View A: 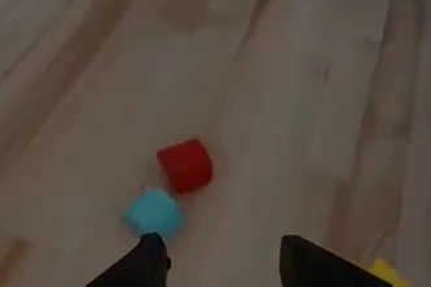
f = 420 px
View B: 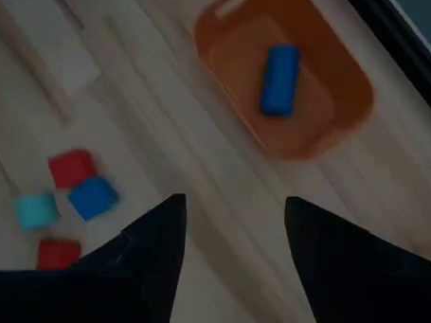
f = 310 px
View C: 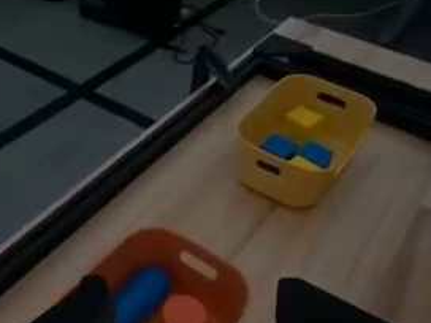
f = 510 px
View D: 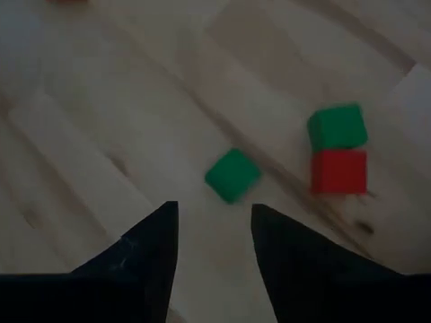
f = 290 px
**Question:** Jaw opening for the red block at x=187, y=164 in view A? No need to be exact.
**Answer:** The width of the red block at x=187, y=164 in view A is 0.04 m.

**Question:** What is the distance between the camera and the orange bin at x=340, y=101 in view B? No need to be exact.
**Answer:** Along the camera's viewing axis, the orange bin at x=340, y=101 in view B is 0.29 m out.

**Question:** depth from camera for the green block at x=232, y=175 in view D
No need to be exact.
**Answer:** The z-distance from the camera to the green block at x=232, y=175 in view D is 0.22 m.

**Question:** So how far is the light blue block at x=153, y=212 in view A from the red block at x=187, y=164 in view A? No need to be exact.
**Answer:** The straight-line distance between the light blue block at x=153, y=212 in view A and the red block at x=187, y=164 in view A is 0.05 m.

